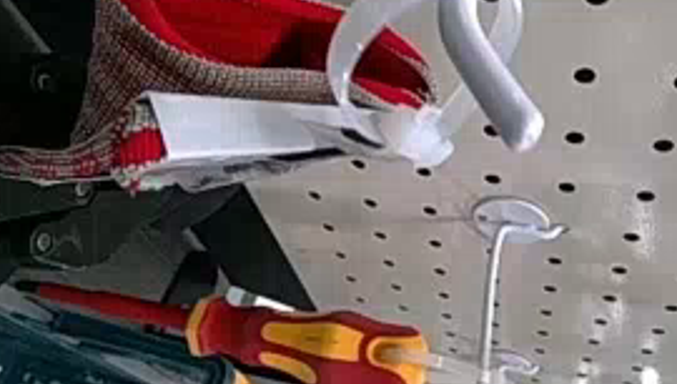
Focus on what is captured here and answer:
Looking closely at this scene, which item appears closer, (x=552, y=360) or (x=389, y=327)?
(x=389, y=327)

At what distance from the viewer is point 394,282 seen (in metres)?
0.324

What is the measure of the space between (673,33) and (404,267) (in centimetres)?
19.3

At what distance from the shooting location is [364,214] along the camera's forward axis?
0.271 meters

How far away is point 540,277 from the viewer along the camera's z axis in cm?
26.7

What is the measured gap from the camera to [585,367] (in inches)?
13.42

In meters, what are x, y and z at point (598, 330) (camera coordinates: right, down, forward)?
(0.145, 0.077, 0.294)

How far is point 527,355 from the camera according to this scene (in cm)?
35.1

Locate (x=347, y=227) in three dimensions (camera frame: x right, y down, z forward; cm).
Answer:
(0.5, 1.8, 28.7)

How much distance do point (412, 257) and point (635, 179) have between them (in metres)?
0.129

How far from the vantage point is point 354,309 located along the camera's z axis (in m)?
0.377

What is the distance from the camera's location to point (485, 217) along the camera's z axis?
0.782 ft

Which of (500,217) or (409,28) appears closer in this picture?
(409,28)

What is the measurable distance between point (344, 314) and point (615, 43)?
0.459 ft

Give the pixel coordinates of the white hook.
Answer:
[492,71]

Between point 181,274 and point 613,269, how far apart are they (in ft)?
1.818

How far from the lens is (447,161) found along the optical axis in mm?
217

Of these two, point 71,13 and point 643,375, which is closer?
point 643,375
